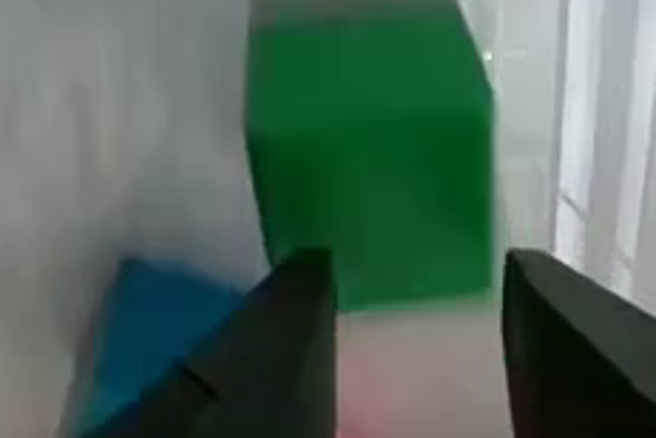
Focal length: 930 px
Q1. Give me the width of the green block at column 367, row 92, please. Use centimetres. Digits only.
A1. 2.8

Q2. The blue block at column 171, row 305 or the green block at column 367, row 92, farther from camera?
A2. blue block

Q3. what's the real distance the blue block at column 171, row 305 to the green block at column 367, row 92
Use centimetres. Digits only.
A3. 5.4

